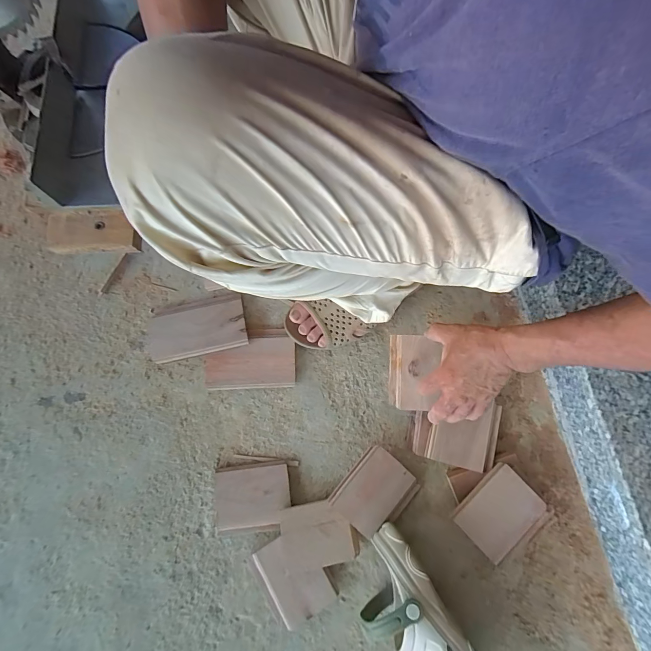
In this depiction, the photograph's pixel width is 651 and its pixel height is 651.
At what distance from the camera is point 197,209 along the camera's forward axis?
217 millimetres

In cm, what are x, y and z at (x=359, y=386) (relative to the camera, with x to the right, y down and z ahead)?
(5.8, 10.4, 58.9)

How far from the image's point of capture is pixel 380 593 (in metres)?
0.52

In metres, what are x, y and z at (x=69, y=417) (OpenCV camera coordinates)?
(-0.429, 0.155, 0.583)

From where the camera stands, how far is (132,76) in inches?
7.57

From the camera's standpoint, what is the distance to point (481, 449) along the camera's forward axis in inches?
21.29

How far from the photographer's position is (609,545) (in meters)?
0.51

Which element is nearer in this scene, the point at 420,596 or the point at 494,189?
the point at 494,189

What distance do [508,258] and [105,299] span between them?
64.1 cm

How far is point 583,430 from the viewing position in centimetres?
51.9

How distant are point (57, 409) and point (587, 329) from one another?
30.11 inches

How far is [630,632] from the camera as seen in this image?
19.89 inches

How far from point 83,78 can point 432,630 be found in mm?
980

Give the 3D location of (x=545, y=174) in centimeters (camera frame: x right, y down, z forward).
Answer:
(12.9, -8.8, 20.3)

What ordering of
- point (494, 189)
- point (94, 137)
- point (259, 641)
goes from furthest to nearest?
point (94, 137) > point (259, 641) > point (494, 189)

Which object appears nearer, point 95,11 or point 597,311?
point 597,311

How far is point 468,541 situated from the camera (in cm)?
53.1

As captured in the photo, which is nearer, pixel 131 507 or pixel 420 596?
pixel 420 596

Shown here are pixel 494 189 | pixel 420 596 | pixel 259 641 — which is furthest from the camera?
pixel 259 641

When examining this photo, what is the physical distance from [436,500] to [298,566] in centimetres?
23.0

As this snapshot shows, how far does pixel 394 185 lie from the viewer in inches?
9.87

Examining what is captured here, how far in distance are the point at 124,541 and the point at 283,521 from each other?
250mm

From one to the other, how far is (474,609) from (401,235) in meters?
0.56
